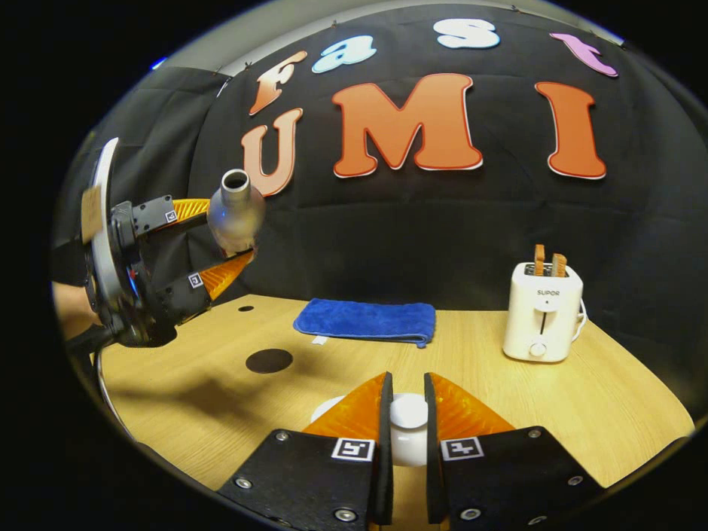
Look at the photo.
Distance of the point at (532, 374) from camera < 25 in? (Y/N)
Y
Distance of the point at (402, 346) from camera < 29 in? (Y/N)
Y
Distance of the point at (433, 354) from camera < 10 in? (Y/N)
N
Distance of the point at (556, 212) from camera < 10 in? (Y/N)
N
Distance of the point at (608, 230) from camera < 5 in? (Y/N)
N
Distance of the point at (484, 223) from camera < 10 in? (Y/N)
N
